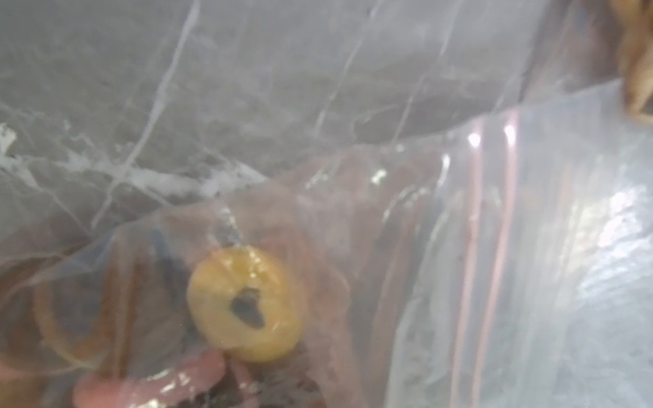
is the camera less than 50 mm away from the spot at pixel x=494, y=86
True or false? False.
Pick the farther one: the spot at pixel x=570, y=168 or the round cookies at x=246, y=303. round cookies at x=246, y=303
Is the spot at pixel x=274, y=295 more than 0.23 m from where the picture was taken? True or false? False.
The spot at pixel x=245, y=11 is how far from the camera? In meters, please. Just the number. 0.088
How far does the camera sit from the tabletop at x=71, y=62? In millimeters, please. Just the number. 101
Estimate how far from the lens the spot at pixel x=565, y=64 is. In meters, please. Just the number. 0.072
